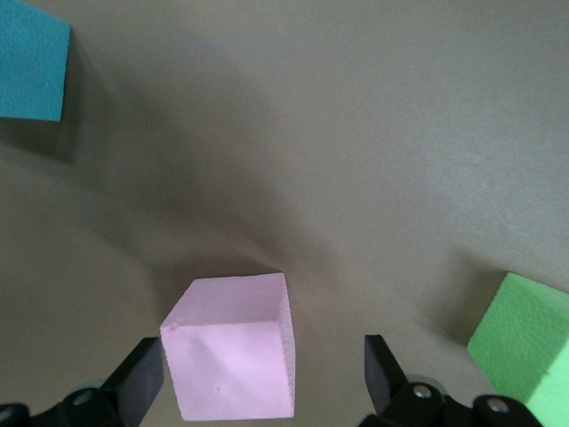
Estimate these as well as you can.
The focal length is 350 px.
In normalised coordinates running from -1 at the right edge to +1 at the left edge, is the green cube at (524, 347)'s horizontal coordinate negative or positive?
Negative.

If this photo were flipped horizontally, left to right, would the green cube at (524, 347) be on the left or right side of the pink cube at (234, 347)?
Left.

